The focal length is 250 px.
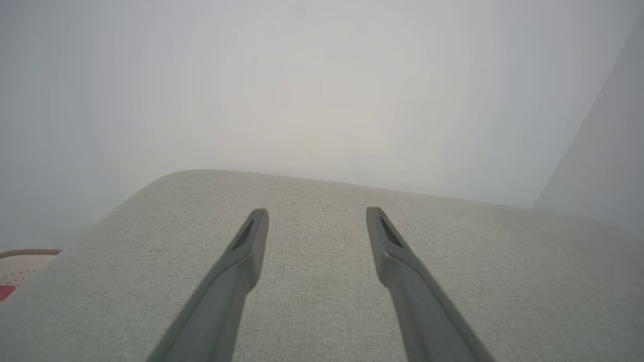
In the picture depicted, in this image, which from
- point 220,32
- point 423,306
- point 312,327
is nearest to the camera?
point 423,306

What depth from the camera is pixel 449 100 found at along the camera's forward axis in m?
0.600

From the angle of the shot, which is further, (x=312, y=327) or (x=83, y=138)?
(x=83, y=138)

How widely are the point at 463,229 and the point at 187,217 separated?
1.344 ft

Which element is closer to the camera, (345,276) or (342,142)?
(345,276)

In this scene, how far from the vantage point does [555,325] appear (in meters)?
0.244

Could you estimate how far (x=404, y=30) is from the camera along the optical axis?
0.524m

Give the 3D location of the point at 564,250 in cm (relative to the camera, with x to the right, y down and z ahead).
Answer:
(36.5, 11.6, 35.0)

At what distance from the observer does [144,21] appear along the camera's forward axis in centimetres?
50.0

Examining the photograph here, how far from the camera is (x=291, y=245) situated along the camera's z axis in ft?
1.032

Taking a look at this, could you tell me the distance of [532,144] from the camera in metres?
0.660

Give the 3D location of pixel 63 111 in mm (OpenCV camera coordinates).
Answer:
(-633, -151, 577)

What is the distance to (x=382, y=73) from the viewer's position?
0.566 metres

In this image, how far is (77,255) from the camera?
10.62 inches

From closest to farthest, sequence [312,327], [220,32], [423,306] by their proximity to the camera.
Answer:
[423,306] < [312,327] < [220,32]

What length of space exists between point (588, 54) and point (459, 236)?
2.037ft

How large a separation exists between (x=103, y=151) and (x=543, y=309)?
919mm

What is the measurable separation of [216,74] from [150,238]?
39.9cm

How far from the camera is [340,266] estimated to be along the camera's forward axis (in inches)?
11.47

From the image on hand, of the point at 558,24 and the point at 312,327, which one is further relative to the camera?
the point at 558,24

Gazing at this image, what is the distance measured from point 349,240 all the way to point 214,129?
46.2cm

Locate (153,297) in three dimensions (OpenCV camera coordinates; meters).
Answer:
(-0.161, 0.121, 0.232)

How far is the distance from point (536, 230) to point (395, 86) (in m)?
0.397
